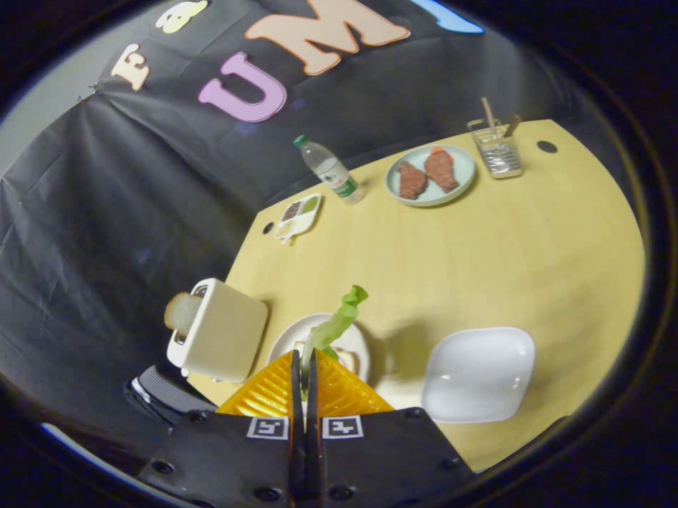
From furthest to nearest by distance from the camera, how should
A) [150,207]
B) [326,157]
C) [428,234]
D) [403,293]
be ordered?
[150,207], [326,157], [428,234], [403,293]

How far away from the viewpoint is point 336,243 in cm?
53.6

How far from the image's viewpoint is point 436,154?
478 mm

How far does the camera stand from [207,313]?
377mm

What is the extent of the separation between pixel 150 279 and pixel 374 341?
0.944 metres

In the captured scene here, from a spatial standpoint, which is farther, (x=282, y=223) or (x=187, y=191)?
(x=187, y=191)

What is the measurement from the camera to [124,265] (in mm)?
665

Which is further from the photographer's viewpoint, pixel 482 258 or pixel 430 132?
pixel 430 132

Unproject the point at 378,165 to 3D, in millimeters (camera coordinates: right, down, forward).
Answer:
(123, -299, 646)

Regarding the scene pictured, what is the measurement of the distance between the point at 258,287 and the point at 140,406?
82.7 cm

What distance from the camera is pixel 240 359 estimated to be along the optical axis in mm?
404

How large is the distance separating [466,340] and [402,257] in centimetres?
20.3

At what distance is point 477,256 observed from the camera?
32.3cm

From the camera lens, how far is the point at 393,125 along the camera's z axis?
63.6 cm

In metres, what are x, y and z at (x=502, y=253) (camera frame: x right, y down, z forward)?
(0.253, -0.004, 0.297)

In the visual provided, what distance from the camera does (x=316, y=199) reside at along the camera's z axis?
2.250ft

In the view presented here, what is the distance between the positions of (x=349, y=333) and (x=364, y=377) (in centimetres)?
8.8

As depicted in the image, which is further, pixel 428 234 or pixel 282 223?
pixel 282 223

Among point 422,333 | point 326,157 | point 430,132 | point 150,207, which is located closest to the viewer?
point 422,333

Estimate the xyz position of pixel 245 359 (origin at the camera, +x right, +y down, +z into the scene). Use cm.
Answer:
(-18.8, 25.3, 41.5)

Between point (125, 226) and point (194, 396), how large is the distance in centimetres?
82.2

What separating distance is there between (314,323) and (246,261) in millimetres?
459

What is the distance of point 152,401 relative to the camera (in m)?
0.490
